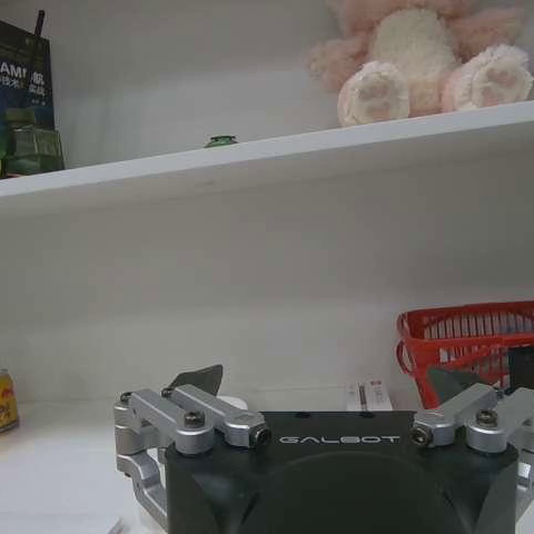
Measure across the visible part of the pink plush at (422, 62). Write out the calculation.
Actual span ≈ 24.2 cm
Edges: (307, 62), (527, 62)
Span in the image = 527 − 307 = 220 px
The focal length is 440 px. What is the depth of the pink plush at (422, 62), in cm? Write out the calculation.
Distance = focal length × actual span ÷ span in the image = 440 × 24.2 ÷ 220 = 48.4 cm
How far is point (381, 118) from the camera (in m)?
0.431
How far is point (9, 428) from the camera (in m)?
0.654
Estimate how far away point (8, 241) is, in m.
0.754
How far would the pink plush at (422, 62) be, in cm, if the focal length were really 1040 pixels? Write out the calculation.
Distance = focal length × actual span ÷ span in the image = 1040 × 24.2 ÷ 220 = 114.4 cm
